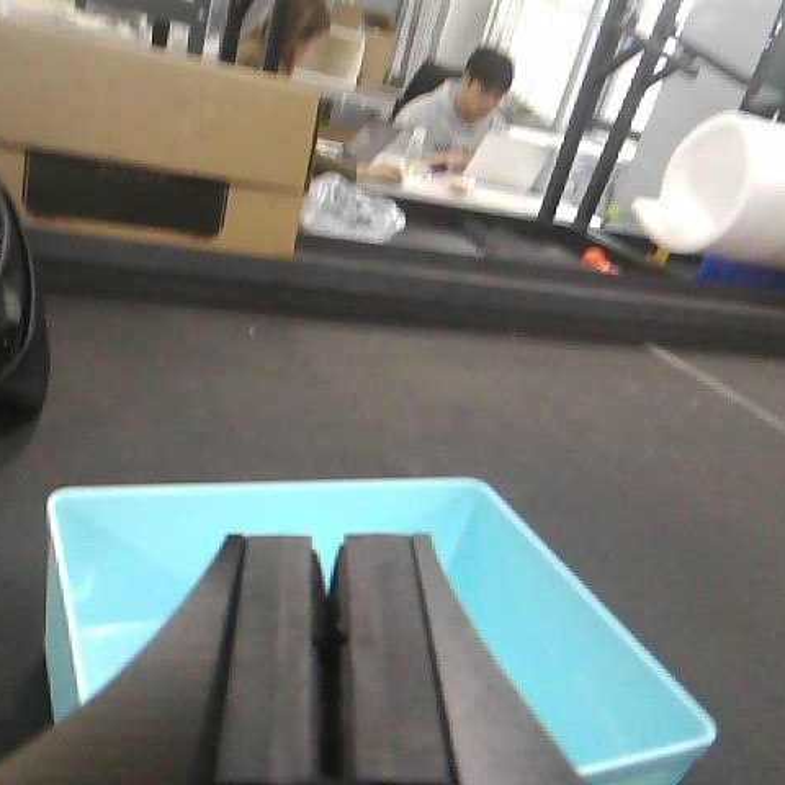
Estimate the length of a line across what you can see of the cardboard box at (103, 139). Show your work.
Actual size: about 23.5 cm
Edges: (83, 231), (125, 40)
Size in pixels = sqrt((125 - 83)^2 + (231 - 40)^2) = 196 px
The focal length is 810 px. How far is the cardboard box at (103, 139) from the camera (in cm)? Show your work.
Depth = focal length * actual size / size in pixels = 810 * 23.5 / 196 = 97.1 cm
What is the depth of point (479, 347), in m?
1.198
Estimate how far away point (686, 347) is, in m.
1.441
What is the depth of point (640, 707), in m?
0.478
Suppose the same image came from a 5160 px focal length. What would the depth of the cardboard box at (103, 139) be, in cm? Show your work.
Depth = focal length * actual size / size in pixels = 5160 * 23.5 / 196 = 618.7 cm
